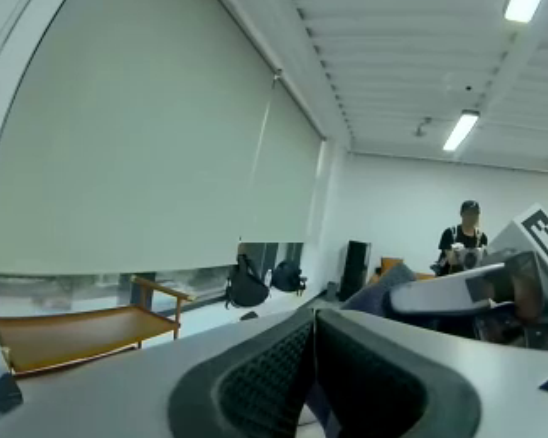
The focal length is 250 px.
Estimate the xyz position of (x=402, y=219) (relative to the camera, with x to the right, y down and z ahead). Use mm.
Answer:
(2273, 53, 4176)

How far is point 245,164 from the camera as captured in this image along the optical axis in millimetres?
2246

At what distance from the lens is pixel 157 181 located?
144.9 cm

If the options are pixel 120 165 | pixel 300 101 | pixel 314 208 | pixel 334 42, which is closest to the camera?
pixel 120 165

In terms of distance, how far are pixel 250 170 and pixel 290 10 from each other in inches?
62.82

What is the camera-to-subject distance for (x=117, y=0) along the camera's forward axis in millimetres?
934

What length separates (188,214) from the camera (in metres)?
1.704

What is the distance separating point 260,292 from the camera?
2.414 m

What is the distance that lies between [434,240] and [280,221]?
2.830 metres

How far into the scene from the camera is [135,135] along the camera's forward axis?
1.264m

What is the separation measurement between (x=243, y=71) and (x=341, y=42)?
1.194 meters

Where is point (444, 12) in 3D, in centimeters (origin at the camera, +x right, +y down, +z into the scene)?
(140.1, -173.4, 142.1)

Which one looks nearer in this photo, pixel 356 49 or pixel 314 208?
pixel 356 49

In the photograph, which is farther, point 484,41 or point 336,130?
point 336,130

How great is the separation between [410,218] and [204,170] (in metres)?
3.747

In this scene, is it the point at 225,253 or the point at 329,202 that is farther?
the point at 329,202

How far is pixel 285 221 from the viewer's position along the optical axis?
318.7cm

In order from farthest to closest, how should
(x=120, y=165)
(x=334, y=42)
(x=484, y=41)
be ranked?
1. (x=334, y=42)
2. (x=484, y=41)
3. (x=120, y=165)

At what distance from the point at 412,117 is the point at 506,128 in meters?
1.468

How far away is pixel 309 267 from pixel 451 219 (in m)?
2.641

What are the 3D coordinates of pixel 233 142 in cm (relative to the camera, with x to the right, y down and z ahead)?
(-34.5, -63.1, 204.9)

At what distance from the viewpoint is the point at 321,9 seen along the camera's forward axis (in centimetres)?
187.9

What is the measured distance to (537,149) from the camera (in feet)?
8.992
